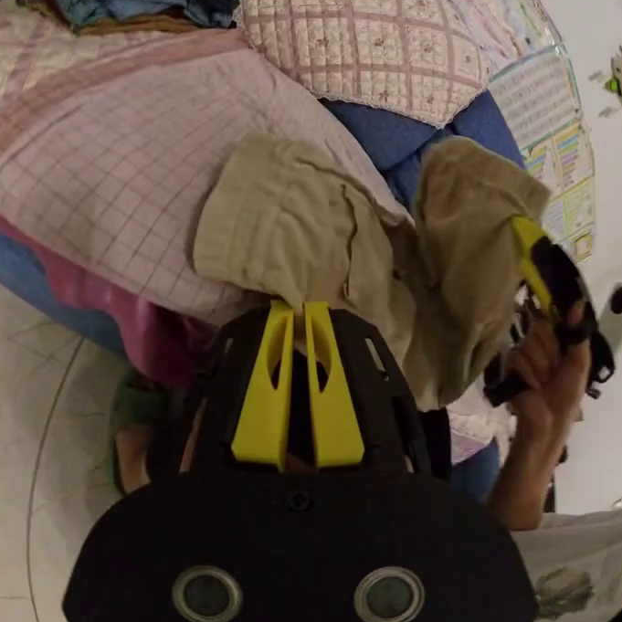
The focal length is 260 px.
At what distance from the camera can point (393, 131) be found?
3.645 feet

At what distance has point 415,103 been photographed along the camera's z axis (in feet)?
3.173

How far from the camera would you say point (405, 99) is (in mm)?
946

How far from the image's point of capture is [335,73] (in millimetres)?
846

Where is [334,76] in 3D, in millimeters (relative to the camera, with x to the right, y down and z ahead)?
(113, -1042, 856)

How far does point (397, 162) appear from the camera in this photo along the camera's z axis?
1.314 metres

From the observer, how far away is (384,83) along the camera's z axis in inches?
34.73

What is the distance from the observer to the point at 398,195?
1.405 meters

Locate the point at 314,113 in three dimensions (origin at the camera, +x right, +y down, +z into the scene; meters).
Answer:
(0.020, -0.821, 0.886)

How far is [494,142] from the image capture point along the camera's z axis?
1.180 metres

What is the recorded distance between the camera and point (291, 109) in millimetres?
762
